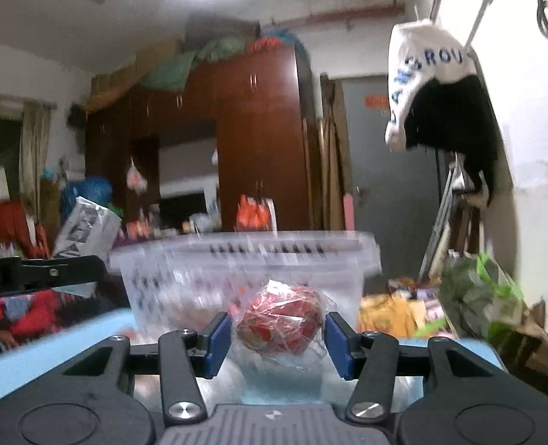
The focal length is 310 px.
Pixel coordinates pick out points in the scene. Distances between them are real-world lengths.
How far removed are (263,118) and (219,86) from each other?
56.9cm

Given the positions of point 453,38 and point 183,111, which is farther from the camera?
point 183,111

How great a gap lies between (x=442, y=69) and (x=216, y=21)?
8.170 ft

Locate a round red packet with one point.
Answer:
[279, 321]

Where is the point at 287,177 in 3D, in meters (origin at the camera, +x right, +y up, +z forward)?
(0.104, 0.360, 2.481)

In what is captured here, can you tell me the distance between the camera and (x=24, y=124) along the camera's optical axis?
276.3cm

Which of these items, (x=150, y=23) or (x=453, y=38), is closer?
(x=453, y=38)

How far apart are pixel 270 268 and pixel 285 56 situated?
8.642ft

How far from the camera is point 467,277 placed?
2.466 ft

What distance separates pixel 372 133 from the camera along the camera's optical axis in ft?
8.33

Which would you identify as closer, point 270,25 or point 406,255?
point 406,255

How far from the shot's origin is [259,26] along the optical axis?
2.82 meters

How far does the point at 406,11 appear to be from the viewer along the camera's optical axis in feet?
7.52

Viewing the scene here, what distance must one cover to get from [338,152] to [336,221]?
634 mm

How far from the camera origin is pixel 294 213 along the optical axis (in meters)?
2.48

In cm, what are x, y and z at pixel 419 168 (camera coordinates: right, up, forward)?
(123.9, 47.9, 244.0)

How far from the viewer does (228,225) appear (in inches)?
105.04

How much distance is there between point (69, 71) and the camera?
3.23 meters
